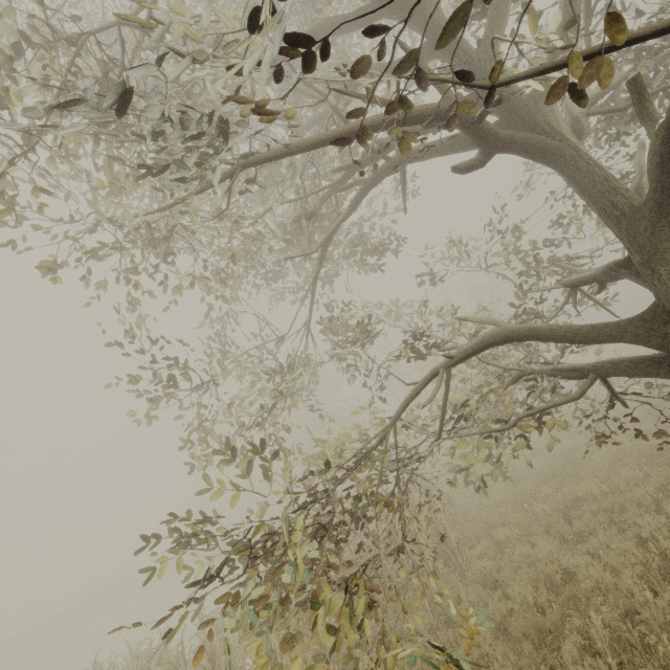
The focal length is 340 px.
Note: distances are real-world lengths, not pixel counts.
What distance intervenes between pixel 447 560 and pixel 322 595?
6186mm

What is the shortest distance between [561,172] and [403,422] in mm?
3744

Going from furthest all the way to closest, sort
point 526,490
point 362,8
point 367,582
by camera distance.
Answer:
point 526,490 → point 362,8 → point 367,582

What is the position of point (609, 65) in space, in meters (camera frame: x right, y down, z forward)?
(1.08, -1.06, 1.31)

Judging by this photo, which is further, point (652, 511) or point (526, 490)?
point (526, 490)

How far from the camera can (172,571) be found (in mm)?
29719

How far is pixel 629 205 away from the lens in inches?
136

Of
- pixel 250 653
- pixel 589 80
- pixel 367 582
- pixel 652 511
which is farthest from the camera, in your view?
pixel 652 511

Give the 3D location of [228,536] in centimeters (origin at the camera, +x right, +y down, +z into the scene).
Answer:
(-139, 264, 439)

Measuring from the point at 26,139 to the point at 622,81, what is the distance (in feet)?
27.3

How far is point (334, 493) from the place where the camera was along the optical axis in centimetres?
386

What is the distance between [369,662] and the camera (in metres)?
2.71

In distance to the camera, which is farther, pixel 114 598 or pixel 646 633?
pixel 114 598

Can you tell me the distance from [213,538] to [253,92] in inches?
205

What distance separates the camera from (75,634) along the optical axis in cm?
2603

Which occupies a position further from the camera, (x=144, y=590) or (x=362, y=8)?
(x=144, y=590)

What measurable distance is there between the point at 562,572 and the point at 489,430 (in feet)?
12.5

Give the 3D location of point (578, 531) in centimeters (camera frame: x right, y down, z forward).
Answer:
(536, 432, 738)

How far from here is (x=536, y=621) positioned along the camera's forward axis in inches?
190

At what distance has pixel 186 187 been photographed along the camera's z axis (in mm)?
3586

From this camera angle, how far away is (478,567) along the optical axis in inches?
289
